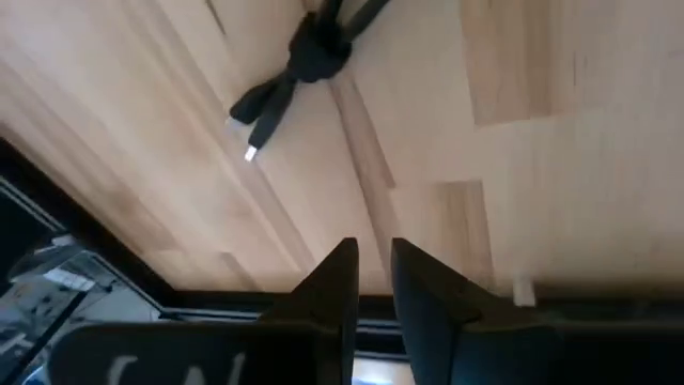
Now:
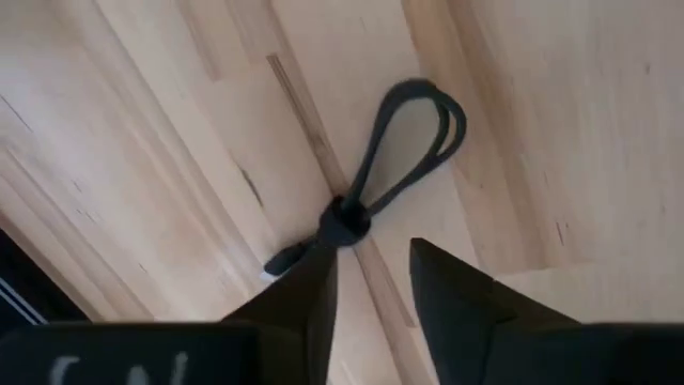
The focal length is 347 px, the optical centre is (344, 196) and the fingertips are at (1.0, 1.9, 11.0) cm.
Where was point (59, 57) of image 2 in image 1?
out of view
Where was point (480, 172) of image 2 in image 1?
out of view
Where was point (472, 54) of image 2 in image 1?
out of view
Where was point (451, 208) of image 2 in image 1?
[449, 32]
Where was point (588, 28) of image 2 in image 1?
out of view
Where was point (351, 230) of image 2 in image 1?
[327, 52]
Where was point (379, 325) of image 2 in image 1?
[359, 189]
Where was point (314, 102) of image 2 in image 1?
out of view
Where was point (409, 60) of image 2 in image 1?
out of view
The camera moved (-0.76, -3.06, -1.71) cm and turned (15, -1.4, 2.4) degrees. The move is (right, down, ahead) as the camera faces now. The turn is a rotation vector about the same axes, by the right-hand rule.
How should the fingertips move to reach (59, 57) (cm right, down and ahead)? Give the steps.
Same point in image 1: out of view, so can't triangulate
Depth by eye: about 15.4 cm
Right of the camera: about -12.9 cm
Down from the camera: about -6.3 cm
From the fingertips = (right, down, depth) - fingertips = (-12.9, -6.3, 15.4) - (1.0, 1.9, 11.0) = (-13.9, -8.2, 4.4) cm
If I closed now, would that point be between the fingertips? no
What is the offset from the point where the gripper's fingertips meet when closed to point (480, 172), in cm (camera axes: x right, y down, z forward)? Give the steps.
Same point in image 1: out of view, so can't triangulate
Depth by eye: about 13.5 cm
Right of the camera = (x - centre x) * depth / focal length = (480 - 344) * 13.5 / 347 = 5.3 cm
Down from the camera = (y - centre y) * depth / focal length = (172 - 196) * 13.5 / 347 = -0.9 cm
From the fingertips = (right, down, depth) - fingertips = (5.3, -0.9, 13.5) - (1.0, 1.9, 11.0) = (4.3, -2.8, 2.5) cm
If I closed now, would that point be between the fingertips? no
